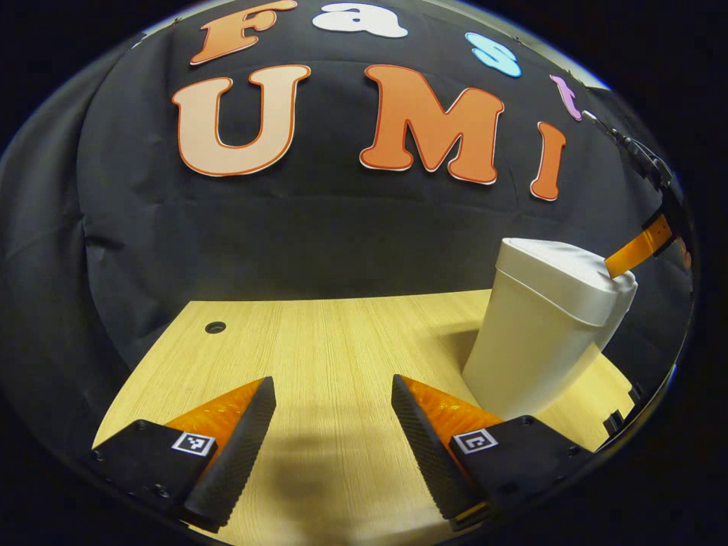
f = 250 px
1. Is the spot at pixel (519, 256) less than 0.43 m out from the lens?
Yes
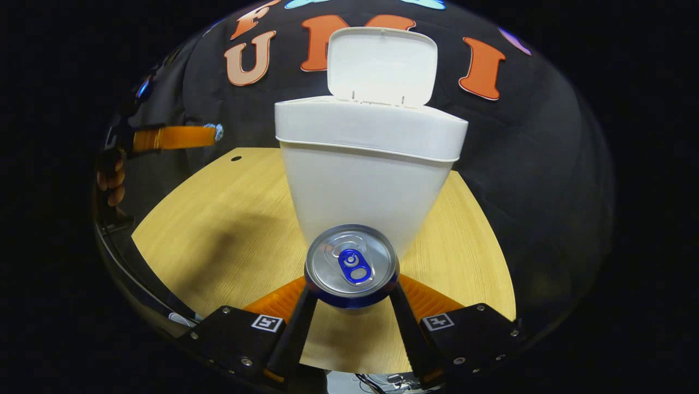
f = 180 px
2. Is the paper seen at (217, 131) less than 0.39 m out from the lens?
Yes
